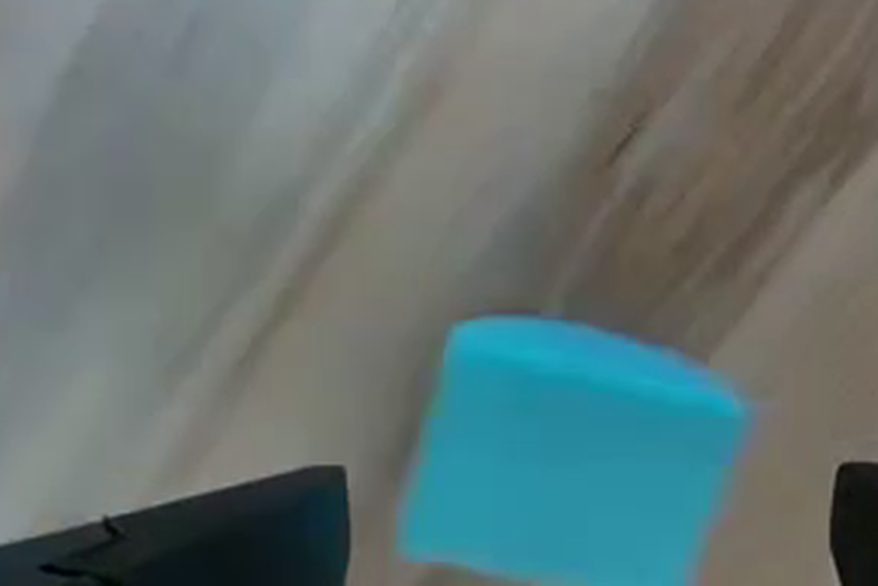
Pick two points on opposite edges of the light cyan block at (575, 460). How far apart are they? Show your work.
True span ~ 3.7 cm
Endpoints: (420, 424), (722, 494)
Span in pixels = sqrt((722 - 420)**2 + (494 - 424)**2) = 310 px
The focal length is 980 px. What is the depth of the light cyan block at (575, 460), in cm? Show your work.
Distance from the camera = focal length * true span / span in pixels = 980 * 3.7 / 310 = 11.7 cm
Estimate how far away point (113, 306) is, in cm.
12.7
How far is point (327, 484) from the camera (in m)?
0.102
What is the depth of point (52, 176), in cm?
12.2
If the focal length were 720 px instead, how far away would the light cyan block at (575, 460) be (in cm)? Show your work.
Distance from the camera = focal length * true span / span in pixels = 720 * 3.7 / 310 = 8.6 cm
